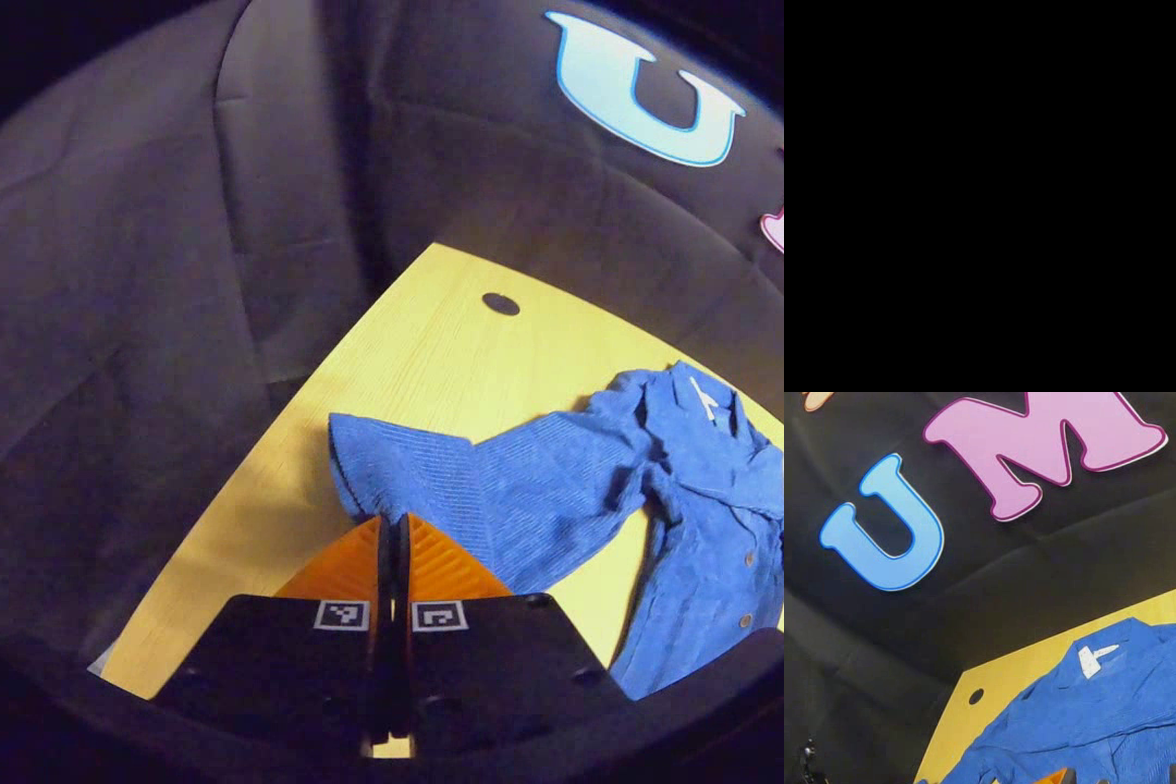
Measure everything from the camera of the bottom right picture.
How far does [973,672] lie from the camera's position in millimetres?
949

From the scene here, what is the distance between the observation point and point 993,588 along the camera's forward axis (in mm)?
751

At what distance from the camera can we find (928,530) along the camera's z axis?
703 millimetres

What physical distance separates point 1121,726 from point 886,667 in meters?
0.87

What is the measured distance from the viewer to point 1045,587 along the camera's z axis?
704mm

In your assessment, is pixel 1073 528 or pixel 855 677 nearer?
pixel 1073 528

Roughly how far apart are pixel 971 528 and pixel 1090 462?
0.28 m

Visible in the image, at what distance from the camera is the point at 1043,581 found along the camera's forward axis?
0.70 metres

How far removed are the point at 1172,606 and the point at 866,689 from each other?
97.2cm

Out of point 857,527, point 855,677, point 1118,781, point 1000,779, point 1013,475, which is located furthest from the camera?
point 855,677

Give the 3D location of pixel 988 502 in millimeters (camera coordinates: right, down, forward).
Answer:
(5, -189, 624)

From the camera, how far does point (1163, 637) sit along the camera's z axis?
47.5 centimetres

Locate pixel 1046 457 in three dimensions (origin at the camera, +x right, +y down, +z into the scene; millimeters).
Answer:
(92, -266, 530)

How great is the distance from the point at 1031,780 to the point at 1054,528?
50.8 cm

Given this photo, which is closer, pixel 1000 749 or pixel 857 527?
pixel 1000 749

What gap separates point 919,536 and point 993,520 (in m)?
0.18

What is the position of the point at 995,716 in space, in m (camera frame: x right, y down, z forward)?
(0.019, 0.312, 0.659)

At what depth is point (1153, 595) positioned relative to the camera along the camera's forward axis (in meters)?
0.62

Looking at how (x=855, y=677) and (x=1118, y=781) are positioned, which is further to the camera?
(x=855, y=677)

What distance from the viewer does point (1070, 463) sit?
1.710ft

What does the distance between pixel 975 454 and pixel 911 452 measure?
0.481 feet

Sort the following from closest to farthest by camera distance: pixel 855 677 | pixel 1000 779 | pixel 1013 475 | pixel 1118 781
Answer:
pixel 1118 781, pixel 1000 779, pixel 1013 475, pixel 855 677

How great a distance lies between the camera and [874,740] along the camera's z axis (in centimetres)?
97.1
